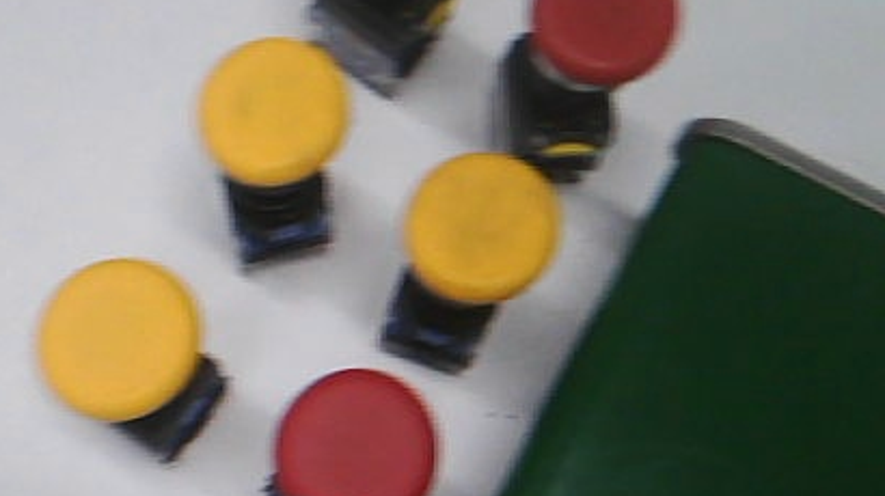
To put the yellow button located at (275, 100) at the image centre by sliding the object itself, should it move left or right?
right
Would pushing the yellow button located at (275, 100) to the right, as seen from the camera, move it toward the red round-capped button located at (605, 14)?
yes
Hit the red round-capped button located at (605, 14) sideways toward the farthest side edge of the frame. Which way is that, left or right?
left
